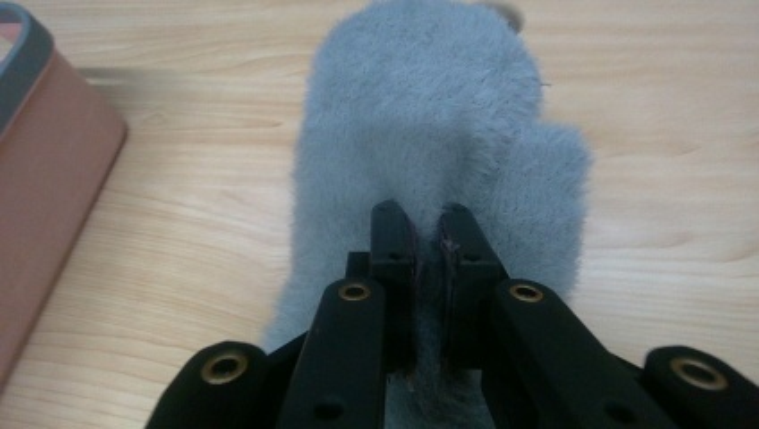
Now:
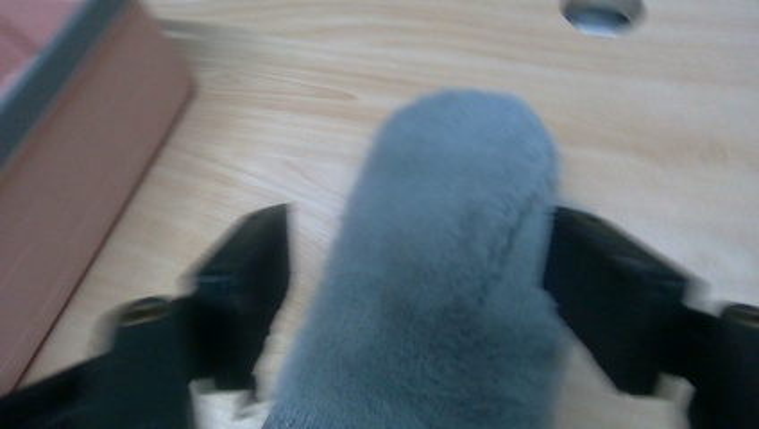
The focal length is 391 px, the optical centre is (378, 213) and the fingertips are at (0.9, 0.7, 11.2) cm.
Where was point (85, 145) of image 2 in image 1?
[19, 199]
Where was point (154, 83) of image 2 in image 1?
[85, 131]
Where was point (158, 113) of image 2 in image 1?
[92, 160]
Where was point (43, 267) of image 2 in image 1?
out of view
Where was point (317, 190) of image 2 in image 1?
[256, 213]
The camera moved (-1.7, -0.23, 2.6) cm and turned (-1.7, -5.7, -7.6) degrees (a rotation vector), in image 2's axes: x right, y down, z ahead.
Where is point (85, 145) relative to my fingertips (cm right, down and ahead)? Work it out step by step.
Match in image 1: (19, 199)
Lens distortion: small
With the camera's turn undone = (19, 199) rotated by (1.7, 5.7, 7.6) degrees = (89, 148)
Parallax in x = 89 − 85 = 4 px, too small to triangulate
Depth ≈ 20.7 cm
Right of the camera ≈ -15.8 cm
Down from the camera ≈ -3.7 cm
Offset = (right, down, depth) − fingertips = (-15.8, -3.7, 20.7) − (0.9, 0.7, 11.2) = (-16.7, -4.4, 9.5) cm
Between the fingers? no
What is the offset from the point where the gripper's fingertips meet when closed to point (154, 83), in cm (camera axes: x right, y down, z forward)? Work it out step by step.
Match in image 1: (85, 131)
Lens distortion: small
With the camera's turn undone = (85, 131) rotated by (1.7, 5.7, 7.6) degrees = (153, 91)
Parallax in y = 91 − 83 = 8 px, too small to triangulate
Depth ≈ 24.3 cm
Right of the camera ≈ -14.1 cm
Down from the camera ≈ -8.2 cm
Offset = (right, down, depth) − fingertips = (-14.1, -8.2, 24.3) − (0.9, 0.7, 11.2) = (-15.0, -8.9, 13.1) cm
Between the fingers? no
